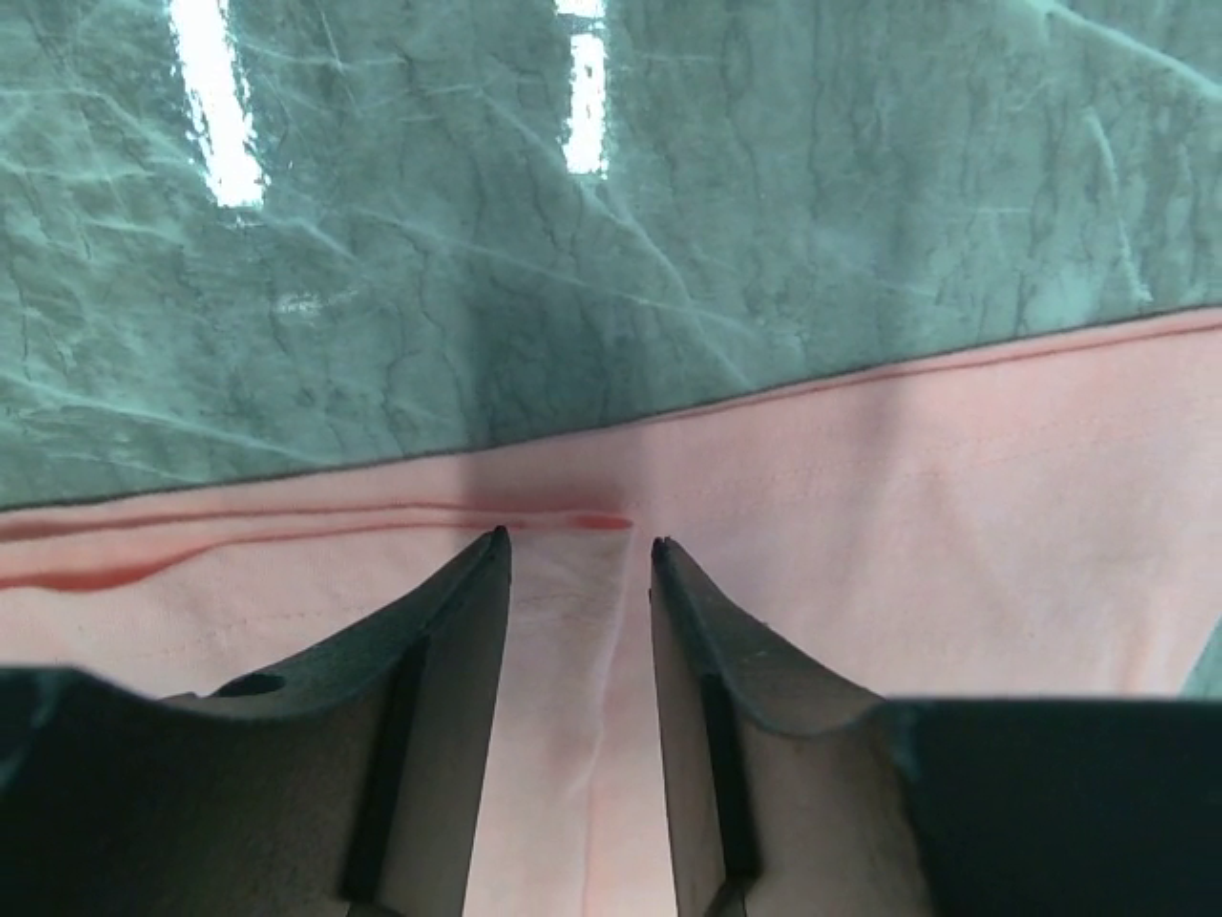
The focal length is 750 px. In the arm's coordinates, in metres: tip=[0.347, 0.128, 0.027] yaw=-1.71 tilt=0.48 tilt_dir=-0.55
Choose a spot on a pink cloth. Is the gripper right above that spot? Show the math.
Pink cloth: at (986, 520)
Where the gripper would land: (566, 511)
Gap right in the image ~ 0.103 m
Gap up in the image ~ -0.011 m
Image right, in the arm's axes = (cos(yaw), sin(yaw)) = (cos(-1.71), sin(-1.71)) = (-0.139, -0.990)
Image up, in the arm's axes = (-sin(yaw), cos(yaw)) = (0.990, -0.139)
Move = gap right * image right + gap up * image up = 0.103 * (-0.139, -0.990) + (-0.011) * (0.990, -0.139) = (-0.025, -0.100) m
Goal = tip + move = (0.347, 0.128) + (-0.025, -0.100) = (0.322, 0.028) m
Distance to move = sqrt((-0.025)**2 + (-0.100)**2) = 0.103 m
Lined up (within 0.02 m)? 0.103 >= 0.02, so no
